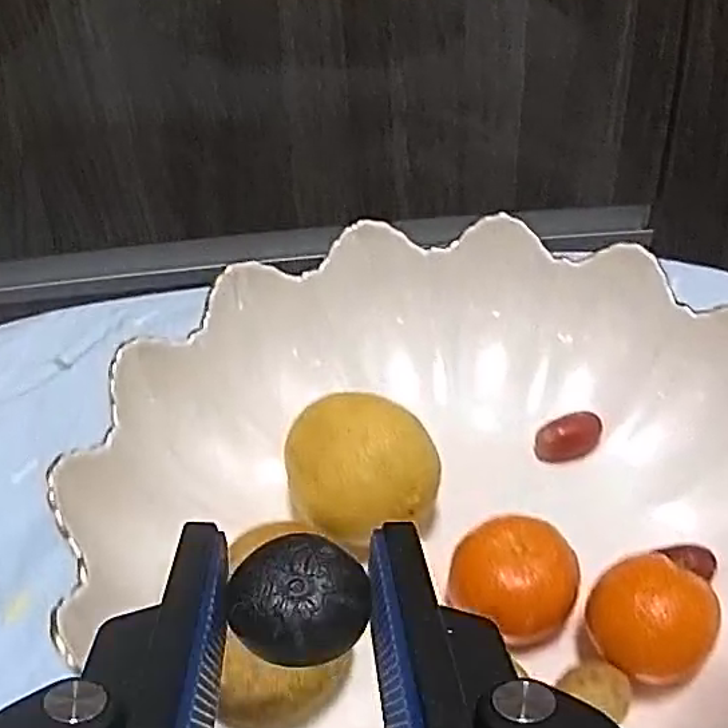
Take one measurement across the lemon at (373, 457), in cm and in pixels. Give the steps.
Physical span ≈ 5.2 cm
Edge pixels: (290, 492), (429, 434)
Apparent span = sqrt((429 - 290)^2 + (492 - 434)^2) = 151 px
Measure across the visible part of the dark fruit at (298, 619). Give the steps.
Physical span ≈ 2.0 cm
Edge pixels: (298, 533), (298, 667)
Apparent span = 667 - 533 = 134 px
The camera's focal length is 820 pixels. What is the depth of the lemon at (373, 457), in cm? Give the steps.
Distance = focal length * physical span / apparent span = 820 * 5.2 / 151 = 28.2 cm
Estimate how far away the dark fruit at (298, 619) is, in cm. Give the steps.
Distance = focal length * physical span / apparent span = 820 * 2.0 / 134 = 12.2 cm
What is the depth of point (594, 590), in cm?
24.7
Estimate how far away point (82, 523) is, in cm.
25.7
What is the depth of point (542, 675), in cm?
25.4
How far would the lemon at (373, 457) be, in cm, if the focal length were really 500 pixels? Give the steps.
Distance = focal length * physical span / apparent span = 500 * 5.2 / 151 = 17.2 cm
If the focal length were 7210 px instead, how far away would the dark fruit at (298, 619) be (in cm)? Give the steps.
Distance = focal length * physical span / apparent span = 7210 * 2.0 / 134 = 107.6 cm
